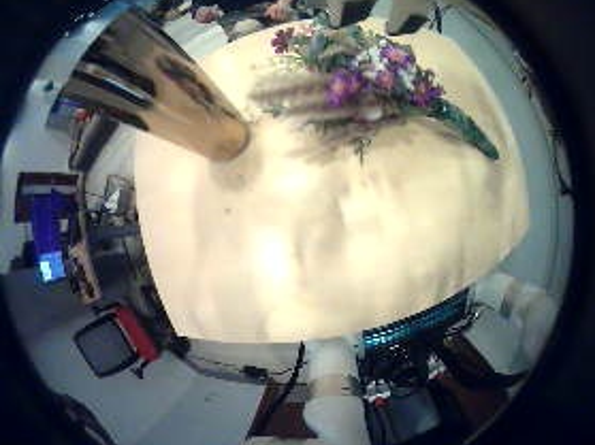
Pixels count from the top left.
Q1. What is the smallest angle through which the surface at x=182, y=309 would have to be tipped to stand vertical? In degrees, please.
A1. Approximately 90°

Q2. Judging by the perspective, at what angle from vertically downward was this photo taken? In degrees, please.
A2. Approximately 7°

